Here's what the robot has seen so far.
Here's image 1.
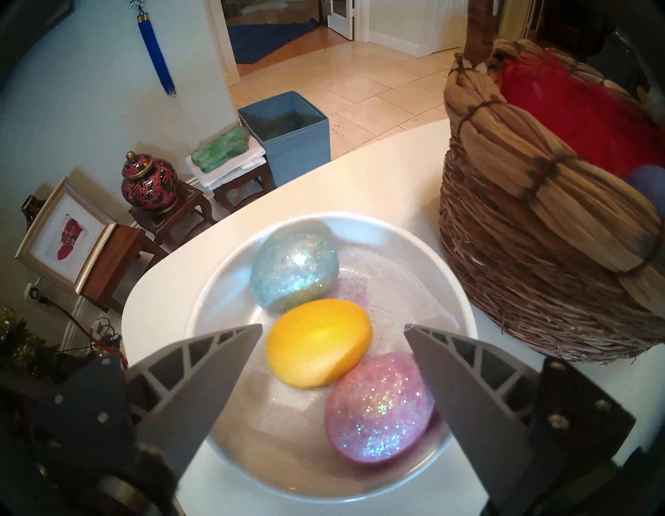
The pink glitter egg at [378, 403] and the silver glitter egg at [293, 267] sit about 7.2 centimetres from each other.
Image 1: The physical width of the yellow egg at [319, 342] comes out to 3.7 centimetres.
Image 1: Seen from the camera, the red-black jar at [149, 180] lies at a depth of 80.6 centimetres.
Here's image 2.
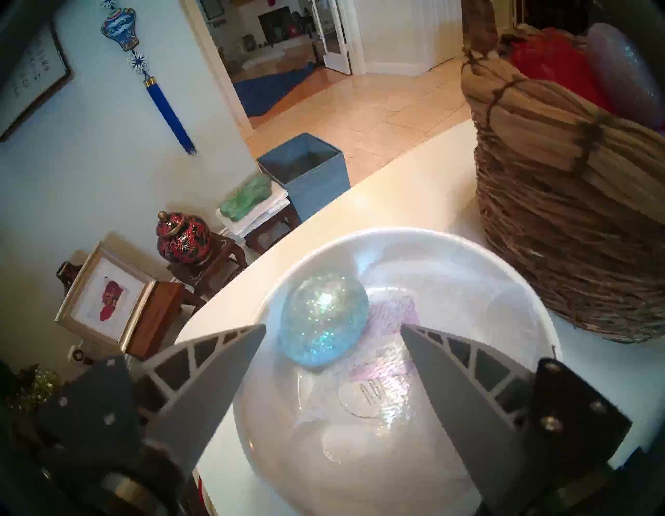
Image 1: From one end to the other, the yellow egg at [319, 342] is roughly 5.1 centimetres.
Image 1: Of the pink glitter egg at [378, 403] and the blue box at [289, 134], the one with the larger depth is the blue box.
